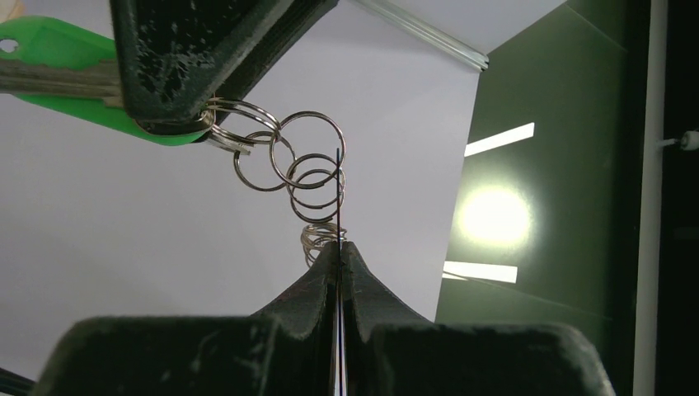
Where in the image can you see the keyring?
(316,190)

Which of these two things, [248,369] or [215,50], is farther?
[215,50]

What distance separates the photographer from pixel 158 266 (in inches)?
24.78

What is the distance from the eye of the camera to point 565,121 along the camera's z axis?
4.590ft

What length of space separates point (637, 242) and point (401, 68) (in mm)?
1251

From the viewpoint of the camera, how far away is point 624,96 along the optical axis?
158.0 centimetres

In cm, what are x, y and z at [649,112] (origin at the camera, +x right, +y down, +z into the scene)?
(129.4, -37.8, 151.7)

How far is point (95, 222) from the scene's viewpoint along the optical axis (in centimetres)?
59.7

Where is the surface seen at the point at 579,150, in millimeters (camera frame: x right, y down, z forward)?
(918, -199, 1414)

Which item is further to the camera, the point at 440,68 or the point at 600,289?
the point at 600,289

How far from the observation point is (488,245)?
3.824 feet

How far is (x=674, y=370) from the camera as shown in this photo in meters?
1.283

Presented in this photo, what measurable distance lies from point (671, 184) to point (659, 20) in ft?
2.632

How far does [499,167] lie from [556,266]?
0.423 metres

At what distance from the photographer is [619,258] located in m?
1.423

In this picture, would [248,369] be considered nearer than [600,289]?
Yes

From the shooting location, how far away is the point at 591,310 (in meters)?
1.326

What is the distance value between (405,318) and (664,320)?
175.9 cm
